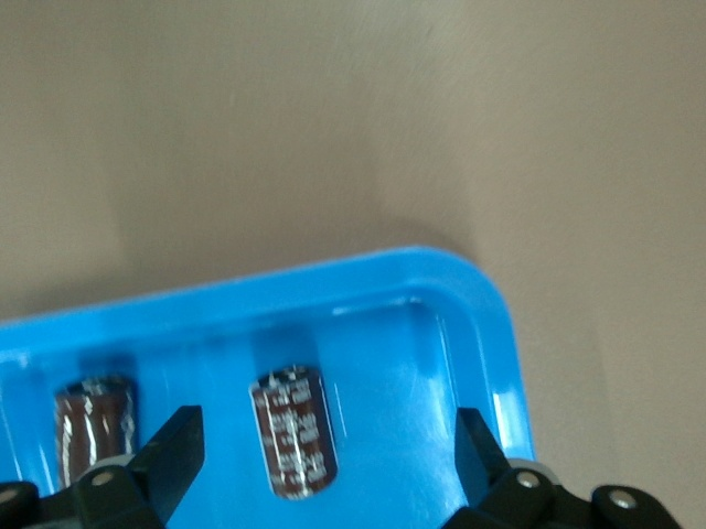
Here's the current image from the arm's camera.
The dark-brown electrolytic capacitor is on the left or the right of the end effector?
Answer:
left
